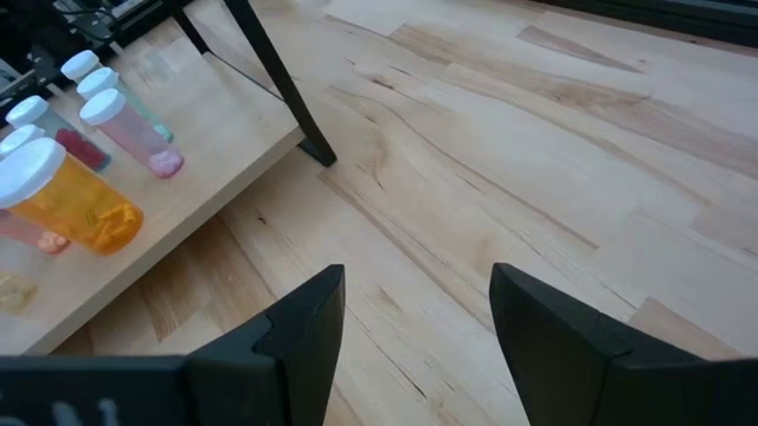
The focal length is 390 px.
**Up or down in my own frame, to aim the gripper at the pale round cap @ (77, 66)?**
It's up.

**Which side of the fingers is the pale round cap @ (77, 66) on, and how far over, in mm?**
About 241 mm left.

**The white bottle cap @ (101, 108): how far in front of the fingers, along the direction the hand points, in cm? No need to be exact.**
Around 15 cm forward.

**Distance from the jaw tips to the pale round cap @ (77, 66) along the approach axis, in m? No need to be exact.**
Around 0.22 m to go.

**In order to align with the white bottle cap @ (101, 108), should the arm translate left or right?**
Left, no doubt.

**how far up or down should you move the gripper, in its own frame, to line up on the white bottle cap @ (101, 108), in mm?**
You'd move 34 mm up.

